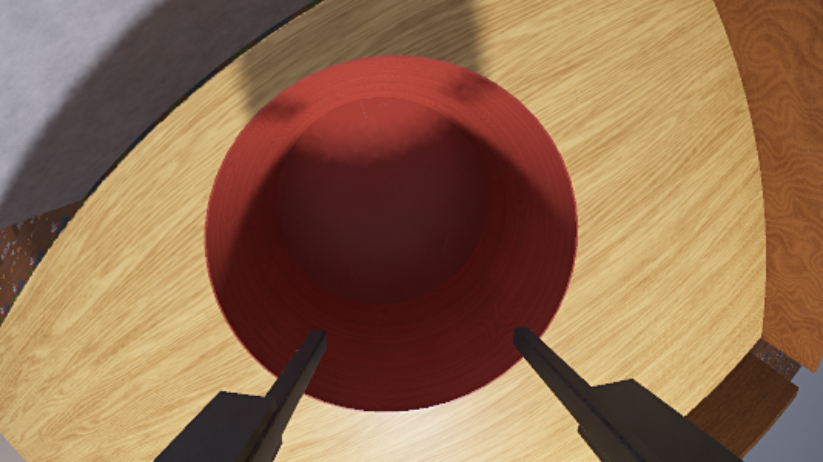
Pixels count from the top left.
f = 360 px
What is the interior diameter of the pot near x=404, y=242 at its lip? 19.0 centimeters
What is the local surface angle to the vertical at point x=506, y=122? 1 degree
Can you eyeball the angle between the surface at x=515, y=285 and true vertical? 1 degree
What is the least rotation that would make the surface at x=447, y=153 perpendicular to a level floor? 90 degrees
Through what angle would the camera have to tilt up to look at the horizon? 72 degrees
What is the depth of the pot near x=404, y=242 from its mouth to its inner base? 13.4 centimeters
